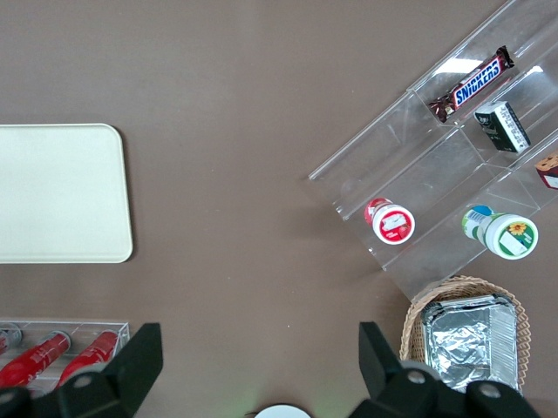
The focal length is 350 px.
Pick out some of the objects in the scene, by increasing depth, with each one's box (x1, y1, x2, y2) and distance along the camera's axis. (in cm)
- white plastic container: [364, 198, 415, 245]; 43.1 cm
- clear plastic tray: [310, 0, 558, 299]; 59.4 cm
- wicker basket: [400, 276, 531, 387]; 61.8 cm

